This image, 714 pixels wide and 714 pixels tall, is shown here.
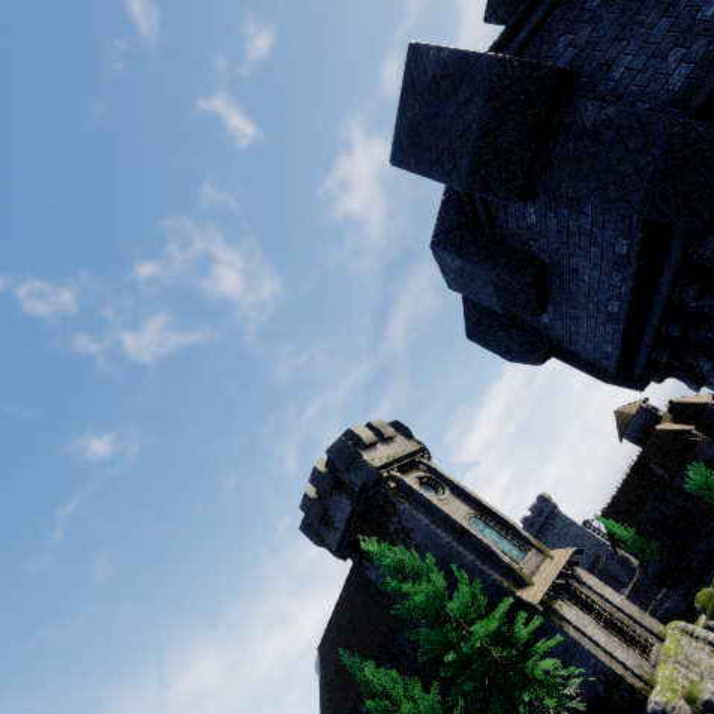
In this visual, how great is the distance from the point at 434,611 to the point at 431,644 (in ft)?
3.94

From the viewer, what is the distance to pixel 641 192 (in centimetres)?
461

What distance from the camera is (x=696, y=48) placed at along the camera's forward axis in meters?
4.61

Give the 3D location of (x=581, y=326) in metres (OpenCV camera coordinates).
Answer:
(3.84, -0.52, 7.93)

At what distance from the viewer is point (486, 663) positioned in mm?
19042

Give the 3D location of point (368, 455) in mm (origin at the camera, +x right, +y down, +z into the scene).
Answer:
(883, 6266, 30490)

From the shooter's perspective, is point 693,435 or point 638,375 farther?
point 693,435

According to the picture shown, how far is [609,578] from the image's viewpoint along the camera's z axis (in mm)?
70562

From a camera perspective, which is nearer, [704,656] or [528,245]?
[528,245]

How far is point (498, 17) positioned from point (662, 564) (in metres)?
63.5

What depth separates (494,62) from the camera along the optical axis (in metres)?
4.91

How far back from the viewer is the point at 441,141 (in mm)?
5584

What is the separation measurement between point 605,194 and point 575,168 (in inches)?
16.7

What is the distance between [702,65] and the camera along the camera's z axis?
14.8 ft

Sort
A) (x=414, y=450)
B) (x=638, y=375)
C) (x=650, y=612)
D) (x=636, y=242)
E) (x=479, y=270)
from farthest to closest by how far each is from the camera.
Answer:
(x=650, y=612) > (x=414, y=450) > (x=638, y=375) > (x=479, y=270) > (x=636, y=242)

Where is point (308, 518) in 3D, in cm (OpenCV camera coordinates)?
(-310, 1087, 3248)

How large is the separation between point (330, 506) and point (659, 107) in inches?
1157

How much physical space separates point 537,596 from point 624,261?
22.9 m

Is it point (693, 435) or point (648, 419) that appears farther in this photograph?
point (648, 419)

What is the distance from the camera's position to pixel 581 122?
481 cm

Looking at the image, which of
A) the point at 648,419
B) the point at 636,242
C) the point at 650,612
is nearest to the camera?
the point at 636,242

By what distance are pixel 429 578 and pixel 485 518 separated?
9.30 meters

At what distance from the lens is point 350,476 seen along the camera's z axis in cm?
2970
